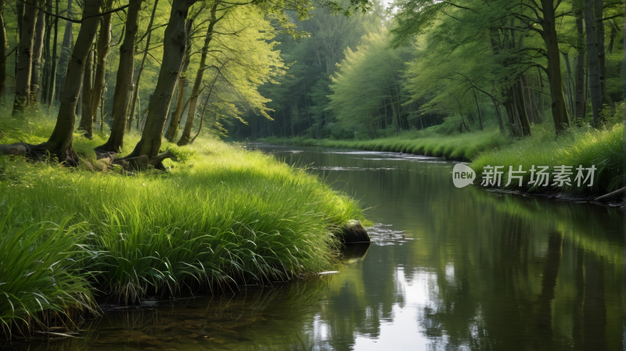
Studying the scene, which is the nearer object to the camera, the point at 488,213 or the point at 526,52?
the point at 488,213

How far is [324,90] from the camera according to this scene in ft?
224

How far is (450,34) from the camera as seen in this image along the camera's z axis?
18109 millimetres

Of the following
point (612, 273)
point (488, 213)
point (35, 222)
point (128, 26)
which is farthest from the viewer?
point (128, 26)

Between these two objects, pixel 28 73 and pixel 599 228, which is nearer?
pixel 599 228

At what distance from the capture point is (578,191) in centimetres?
1117

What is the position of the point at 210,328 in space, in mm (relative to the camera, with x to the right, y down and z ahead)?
(-765, 1140, 3811)

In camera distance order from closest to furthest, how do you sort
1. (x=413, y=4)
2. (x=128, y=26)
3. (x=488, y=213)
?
(x=488, y=213) < (x=128, y=26) < (x=413, y=4)

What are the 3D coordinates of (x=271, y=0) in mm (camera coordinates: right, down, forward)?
(-952, -4062, 11875)

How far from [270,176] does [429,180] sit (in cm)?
856

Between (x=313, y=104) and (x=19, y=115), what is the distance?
64173 mm

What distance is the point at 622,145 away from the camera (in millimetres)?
10172

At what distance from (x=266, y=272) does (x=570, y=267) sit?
3.43 metres

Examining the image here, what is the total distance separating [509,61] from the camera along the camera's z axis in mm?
17000

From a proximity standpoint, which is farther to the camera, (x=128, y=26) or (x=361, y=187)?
(x=361, y=187)

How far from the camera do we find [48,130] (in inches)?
472

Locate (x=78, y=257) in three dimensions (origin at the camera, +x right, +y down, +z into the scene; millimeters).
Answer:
(-1845, 647, 4035)

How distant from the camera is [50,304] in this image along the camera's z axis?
135 inches

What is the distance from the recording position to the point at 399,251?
6.60 meters

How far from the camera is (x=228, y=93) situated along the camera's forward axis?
79.6ft

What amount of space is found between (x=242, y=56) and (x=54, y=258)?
639 inches

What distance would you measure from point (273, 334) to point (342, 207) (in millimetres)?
3834

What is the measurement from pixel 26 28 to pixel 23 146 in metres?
4.80
